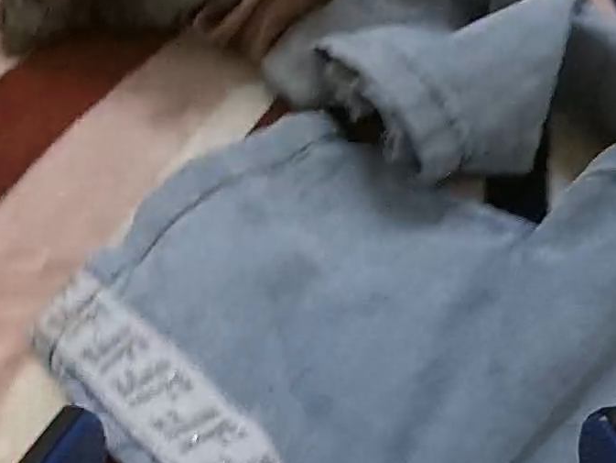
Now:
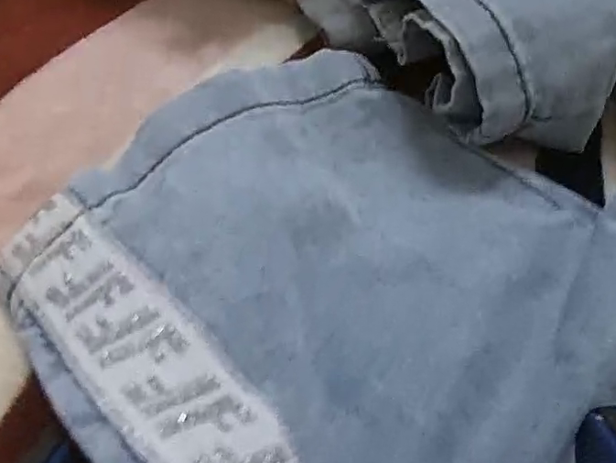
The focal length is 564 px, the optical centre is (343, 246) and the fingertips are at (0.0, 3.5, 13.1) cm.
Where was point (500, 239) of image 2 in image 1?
[445, 269]
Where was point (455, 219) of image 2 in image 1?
[406, 255]
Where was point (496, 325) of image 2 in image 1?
[441, 344]
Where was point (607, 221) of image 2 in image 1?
[532, 249]
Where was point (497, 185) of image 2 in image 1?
[443, 220]
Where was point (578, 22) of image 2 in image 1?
[505, 67]
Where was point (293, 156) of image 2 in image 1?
[265, 220]
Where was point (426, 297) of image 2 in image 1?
[383, 326]
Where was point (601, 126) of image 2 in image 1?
[547, 144]
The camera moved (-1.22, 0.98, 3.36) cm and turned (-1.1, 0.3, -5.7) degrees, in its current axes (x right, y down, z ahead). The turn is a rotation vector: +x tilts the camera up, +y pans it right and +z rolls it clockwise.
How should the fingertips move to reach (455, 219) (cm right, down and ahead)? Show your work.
Same point in image 1: (406, 255)
Lens distortion: small
Without the rotation = (406, 255) rotated by (1.1, -0.3, 5.7) degrees = (402, 250)
Disparity in x = 402 - 455 = -53 px
Pixels from centre = 402 - 343 = 59 px
Depth = (focal length · move right - pixels from centre · move ahead) / disparity = (564 · (-1.22) - 59 · 3.36) / (-53) = (-688.08 - 198.24) / (-53) = -886.32 / (-53) = 16.7 cm
Right of the camera = (x - centre x) · depth / focal length = (455 - 343) · 16.7 / 564 = 3.3 cm
Down from the camera = (y - centre y) · depth / focal length = (219 - 246) · 16.7 / 564 = -0.8 cm
Offset = (right, down, depth) - fingertips = (3.3, -0.8, 16.7) - (0.0, 3.5, 13.1) = (3.3, -4.3, 3.6) cm
Between the fingers? no
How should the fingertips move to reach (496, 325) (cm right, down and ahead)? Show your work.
Same point in image 1: (441, 344)
Lens distortion: small
Without the rotation = (441, 344) rotated by (1.1, -0.3, 5.7) degrees = (428, 342)
Disparity in x = 428 - 496 = -68 px
Pixels from centre = 428 - 343 = 85 px
Depth = (focal length · move right - pixels from centre · move ahead) / disparity = (564 · (-1.22) - 85 · 3.36) / (-68) = (-688.08 - 285.6) / (-68) = -973.68 / (-68) = 14.3 cm
Right of the camera ≈ 4.0 cm
Down from the camera ≈ 2.1 cm
Offset = (right, down, depth) - fingertips = (4.0, 2.1, 14.3) - (0.0, 3.5, 13.1) = (4.0, -1.4, 1.2) cm
Between the fingers? no
